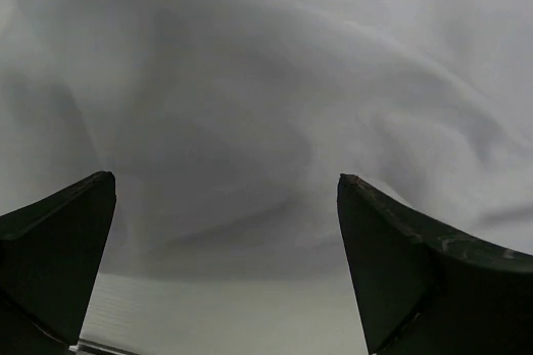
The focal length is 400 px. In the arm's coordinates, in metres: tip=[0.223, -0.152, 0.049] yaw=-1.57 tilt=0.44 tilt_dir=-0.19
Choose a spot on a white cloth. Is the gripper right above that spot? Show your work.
White cloth: at (231, 49)
Where the gripper would land: (220, 138)
Error right in the picture ≈ 0.005 m
Error up in the picture ≈ 0.041 m
Picture right, in the arm's axes = (cos(yaw), sin(yaw)) = (cos(-1.57), sin(-1.57)) = (0.001, -1.000)
Picture up, in the arm's axes = (-sin(yaw), cos(yaw)) = (1.000, 0.001)
Move = error right × picture right + error up × picture up = 0.005 × (0.001, -1.000) + 0.041 × (1.000, 0.001) = (0.041, -0.005) m
New position = tip + move = (0.223, -0.152) + (0.041, -0.005) = (0.264, -0.157) m
Length of the move = √(0.041² + (-0.005)²) = 0.041 m
Lined up (within 0.02 m)? 0.041 ≥ 0.02, so no
